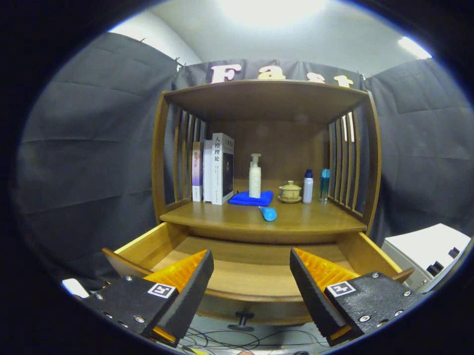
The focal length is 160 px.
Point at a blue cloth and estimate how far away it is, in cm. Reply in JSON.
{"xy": [239, 198], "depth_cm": 55.0}
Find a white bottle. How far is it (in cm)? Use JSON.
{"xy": [255, 169], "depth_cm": 57.2}
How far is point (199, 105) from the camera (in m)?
0.441
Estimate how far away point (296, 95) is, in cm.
35.3
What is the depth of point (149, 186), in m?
0.896
